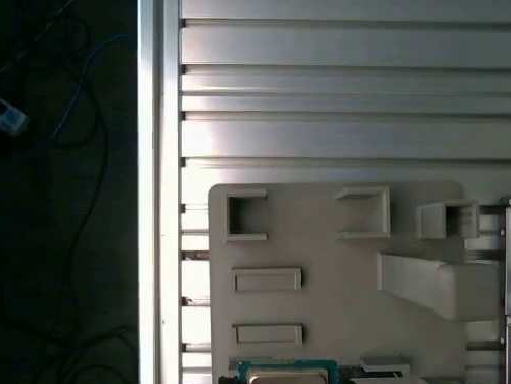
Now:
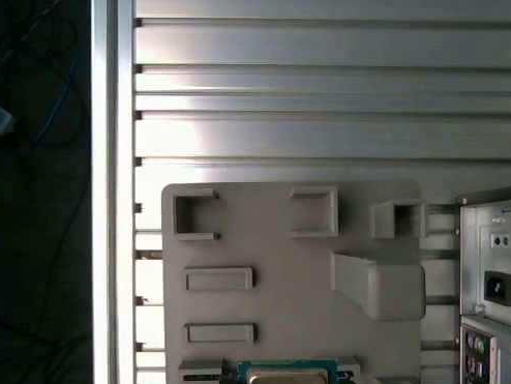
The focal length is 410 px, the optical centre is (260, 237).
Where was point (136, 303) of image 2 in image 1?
[181, 304]
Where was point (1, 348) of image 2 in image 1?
[15, 348]
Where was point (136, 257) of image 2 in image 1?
[181, 257]
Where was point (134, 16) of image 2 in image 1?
[180, 16]
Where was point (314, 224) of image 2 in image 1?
[361, 224]
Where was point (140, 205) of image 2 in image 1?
[184, 206]
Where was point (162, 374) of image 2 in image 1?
[208, 374]
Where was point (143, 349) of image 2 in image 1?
[187, 349]
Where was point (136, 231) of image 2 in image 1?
[182, 231]
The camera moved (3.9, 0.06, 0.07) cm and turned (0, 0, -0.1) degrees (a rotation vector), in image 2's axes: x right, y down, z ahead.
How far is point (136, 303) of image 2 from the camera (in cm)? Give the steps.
In image 1: (181, 304)
Lens distortion: small
Corrected for the turn = (181, 304) rotated by (0, 0, 0.1) degrees = (181, 304)
Disparity in x = 181 − 136 = 45 px
Pixels from centre = 181 − 260 = -79 px
Depth = (focal length × move right − pixels from centre × move ahead) ÷ disparity = (410 × 3.9 − (-79) × 0.07) ÷ 45 = (1599 − (-5.53)) ÷ 45 = 1604.53 ÷ 45 = 35.7 cm
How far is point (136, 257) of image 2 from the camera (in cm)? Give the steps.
In image 1: (181, 257)
Lens distortion: small
Corrected for the turn = (181, 257) rotated by (0, 0, 0.1) degrees = (181, 257)
Disparity in x = 181 − 136 = 45 px
Pixels from centre = 181 − 260 = -79 px
Depth = (focal length × move right − pixels from centre × move ahead) ÷ disparity = (410 × 3.9 − (-79) × 0.07) ÷ 45 = (1599 − (-5.53)) ÷ 45 = 1604.53 ÷ 45 = 35.7 cm
